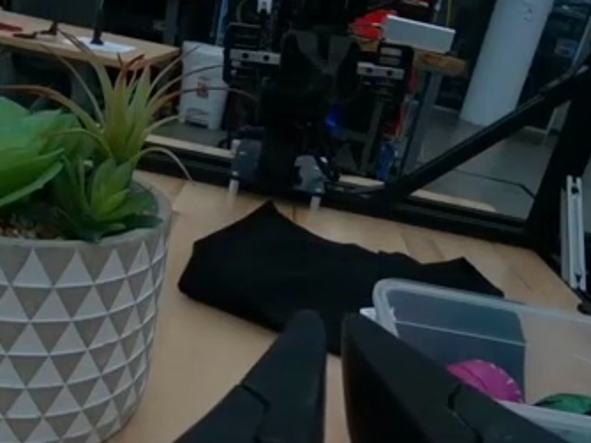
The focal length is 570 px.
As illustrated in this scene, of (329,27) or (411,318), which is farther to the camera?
(329,27)

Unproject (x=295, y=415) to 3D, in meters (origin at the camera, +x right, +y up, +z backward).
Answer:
(0.000, -0.023, -0.066)

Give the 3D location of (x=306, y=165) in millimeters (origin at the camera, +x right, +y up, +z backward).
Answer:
(14, 74, -761)

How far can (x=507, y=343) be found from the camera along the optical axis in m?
0.39

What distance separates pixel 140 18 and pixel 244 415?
501.0 cm

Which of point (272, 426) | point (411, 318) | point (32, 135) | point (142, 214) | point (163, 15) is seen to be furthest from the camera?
point (163, 15)

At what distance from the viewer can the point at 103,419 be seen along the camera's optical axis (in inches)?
11.72

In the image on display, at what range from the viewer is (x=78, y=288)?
0.25 metres

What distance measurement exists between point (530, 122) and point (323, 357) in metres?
0.74

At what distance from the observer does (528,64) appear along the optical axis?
5.00m

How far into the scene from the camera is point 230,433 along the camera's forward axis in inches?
2.43

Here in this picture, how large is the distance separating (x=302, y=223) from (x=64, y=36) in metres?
2.04

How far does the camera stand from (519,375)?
1.304ft

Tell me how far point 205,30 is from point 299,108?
4.38 m

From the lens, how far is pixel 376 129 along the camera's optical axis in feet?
11.77

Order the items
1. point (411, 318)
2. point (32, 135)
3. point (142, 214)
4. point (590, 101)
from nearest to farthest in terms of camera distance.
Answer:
point (32, 135)
point (142, 214)
point (411, 318)
point (590, 101)

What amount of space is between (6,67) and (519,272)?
7.914ft

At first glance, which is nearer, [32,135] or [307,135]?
[32,135]

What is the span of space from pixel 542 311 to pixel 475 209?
18.07 inches

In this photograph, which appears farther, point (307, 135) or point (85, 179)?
point (307, 135)

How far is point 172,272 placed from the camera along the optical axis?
507mm

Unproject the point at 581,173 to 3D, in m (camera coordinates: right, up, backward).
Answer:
(0.379, 0.063, -0.766)

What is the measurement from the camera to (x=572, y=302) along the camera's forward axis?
2.134ft
